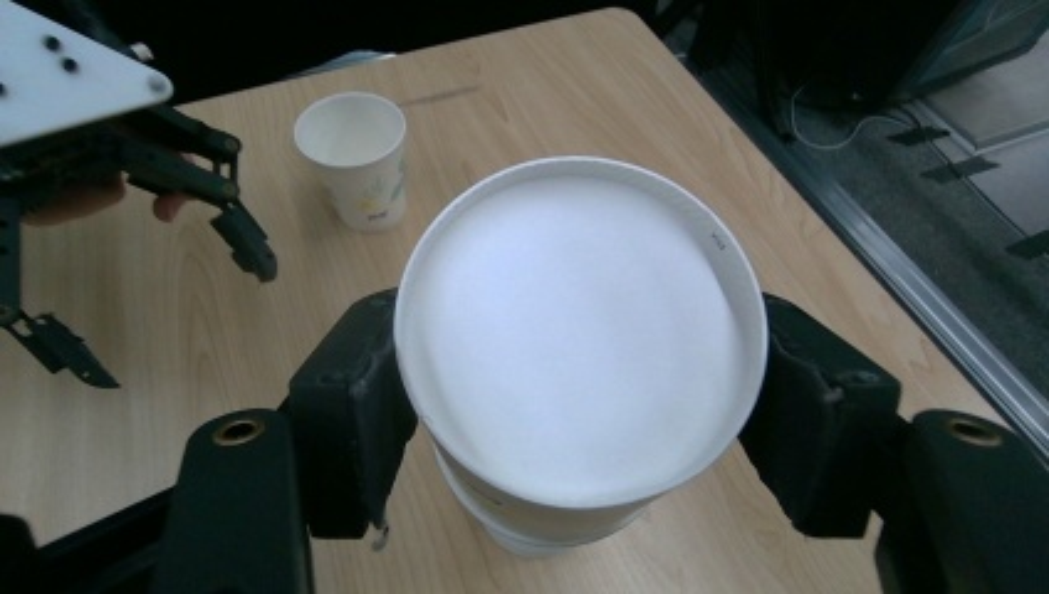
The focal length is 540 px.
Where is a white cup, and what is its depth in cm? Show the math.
Position in the image: (352, 127)
Edges: (350, 92), (350, 226)
Span in the image = 226 - 92 = 134 px
Physical span ≈ 9.4 cm
Distance from the camera = focal length × physical span / span in the image = 540 × 9.4 / 134 = 37.9 cm
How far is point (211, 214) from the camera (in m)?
0.415
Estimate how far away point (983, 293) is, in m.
1.172
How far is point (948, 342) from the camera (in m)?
1.071
